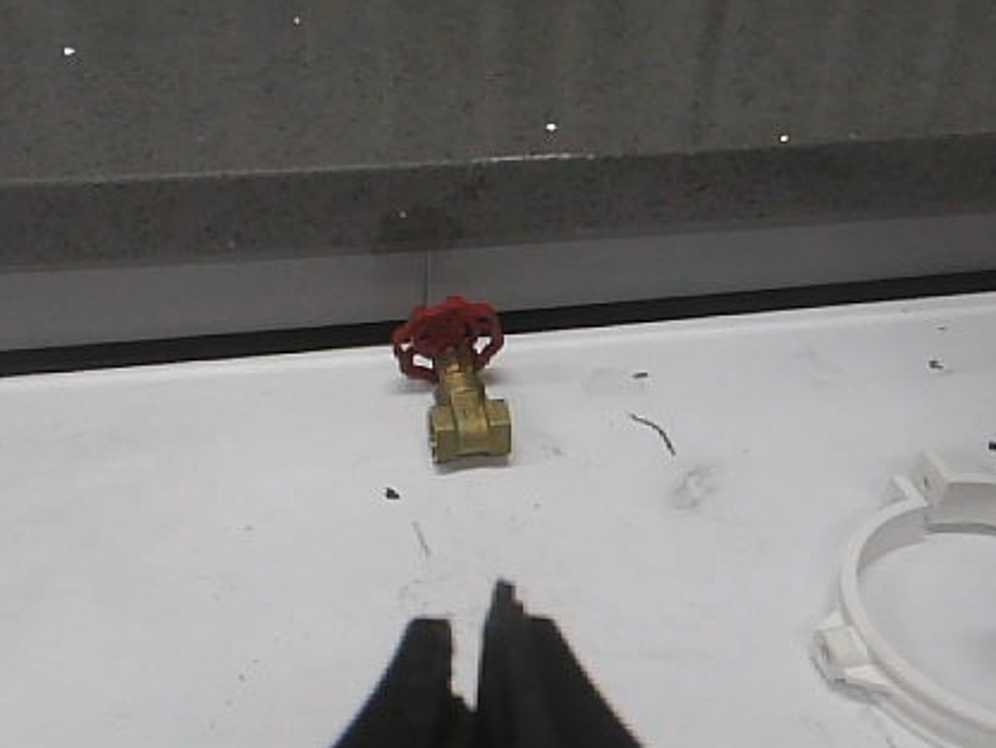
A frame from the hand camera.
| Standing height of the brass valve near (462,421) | 2.6 cm |
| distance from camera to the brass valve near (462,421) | 49.6 cm |
